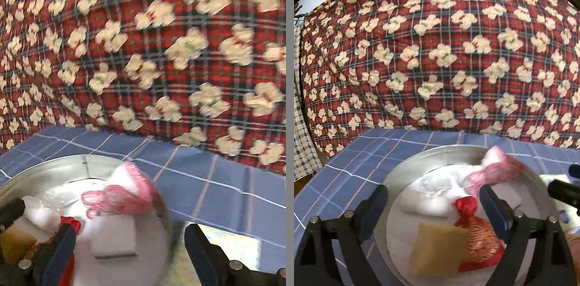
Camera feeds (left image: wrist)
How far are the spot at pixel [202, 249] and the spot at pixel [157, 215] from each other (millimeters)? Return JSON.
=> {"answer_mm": 145}
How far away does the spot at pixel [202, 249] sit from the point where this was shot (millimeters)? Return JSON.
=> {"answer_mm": 79}
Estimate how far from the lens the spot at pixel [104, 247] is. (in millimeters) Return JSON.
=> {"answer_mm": 185}
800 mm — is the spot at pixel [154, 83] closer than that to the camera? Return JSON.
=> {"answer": true}
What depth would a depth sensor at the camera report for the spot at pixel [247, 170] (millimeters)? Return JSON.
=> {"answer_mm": 351}
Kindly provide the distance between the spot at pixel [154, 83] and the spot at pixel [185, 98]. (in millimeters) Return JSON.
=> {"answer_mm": 69}
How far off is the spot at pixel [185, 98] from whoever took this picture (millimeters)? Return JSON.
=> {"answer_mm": 365}
